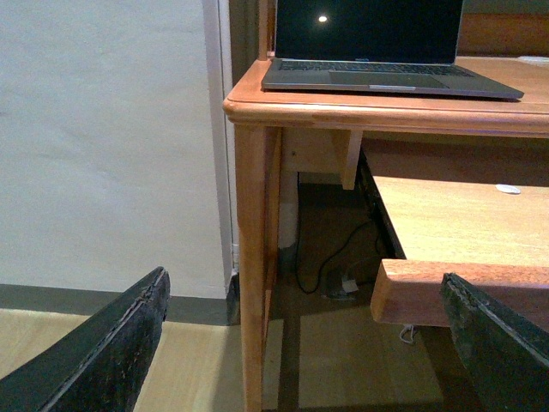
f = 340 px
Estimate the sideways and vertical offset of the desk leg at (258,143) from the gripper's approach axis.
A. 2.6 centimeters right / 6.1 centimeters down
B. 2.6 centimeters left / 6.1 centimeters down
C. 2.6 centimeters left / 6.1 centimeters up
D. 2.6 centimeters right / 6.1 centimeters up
B
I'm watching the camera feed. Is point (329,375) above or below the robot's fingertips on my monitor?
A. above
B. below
B
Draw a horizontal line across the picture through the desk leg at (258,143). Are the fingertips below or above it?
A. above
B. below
B
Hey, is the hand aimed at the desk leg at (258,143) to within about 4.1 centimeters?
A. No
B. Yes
A
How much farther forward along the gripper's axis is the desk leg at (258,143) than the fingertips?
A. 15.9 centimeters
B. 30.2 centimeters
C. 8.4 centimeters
B
